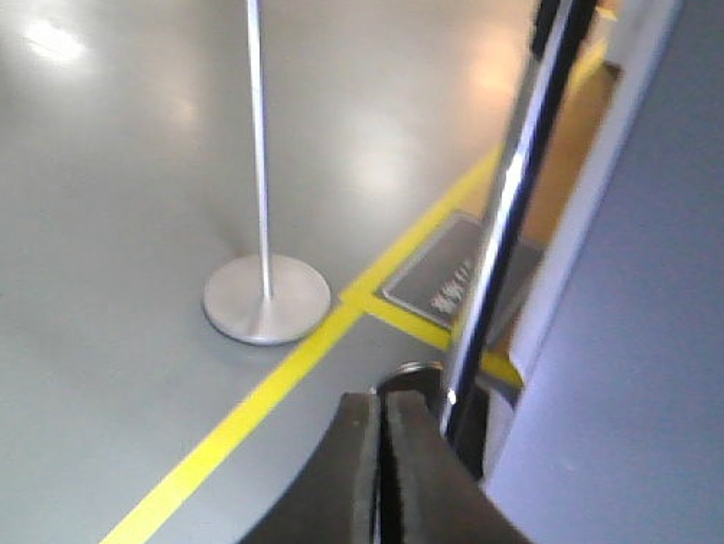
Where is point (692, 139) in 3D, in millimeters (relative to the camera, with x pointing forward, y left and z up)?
(446, -208, 84)

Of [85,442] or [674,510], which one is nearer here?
[674,510]

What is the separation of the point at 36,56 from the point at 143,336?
1.476m

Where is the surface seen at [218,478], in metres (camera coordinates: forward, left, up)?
(1.260, 0.249, -0.359)

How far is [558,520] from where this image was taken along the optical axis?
702 mm

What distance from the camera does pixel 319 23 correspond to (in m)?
2.939

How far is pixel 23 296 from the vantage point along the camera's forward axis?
1.583m

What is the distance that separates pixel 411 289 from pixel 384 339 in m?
0.183

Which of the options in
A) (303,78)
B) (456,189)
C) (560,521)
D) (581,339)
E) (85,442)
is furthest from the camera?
(303,78)

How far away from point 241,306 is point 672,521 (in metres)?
1.071

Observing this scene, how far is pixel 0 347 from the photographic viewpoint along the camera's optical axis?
4.807 ft

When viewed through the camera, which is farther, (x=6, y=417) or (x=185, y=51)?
(x=185, y=51)

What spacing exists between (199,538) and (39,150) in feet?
4.345

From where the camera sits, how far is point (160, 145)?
2.107 m

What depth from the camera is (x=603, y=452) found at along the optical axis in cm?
62.3

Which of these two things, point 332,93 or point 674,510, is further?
point 332,93

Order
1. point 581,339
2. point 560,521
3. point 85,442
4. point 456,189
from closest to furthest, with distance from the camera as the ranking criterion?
point 581,339, point 560,521, point 85,442, point 456,189

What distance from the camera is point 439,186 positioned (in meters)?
2.022

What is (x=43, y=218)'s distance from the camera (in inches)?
70.93

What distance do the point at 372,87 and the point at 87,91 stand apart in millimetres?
935

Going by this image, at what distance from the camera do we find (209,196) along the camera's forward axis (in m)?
1.914

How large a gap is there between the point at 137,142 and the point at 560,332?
178.2 cm

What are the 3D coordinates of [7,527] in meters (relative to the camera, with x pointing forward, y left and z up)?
(1.175, 0.565, -0.409)
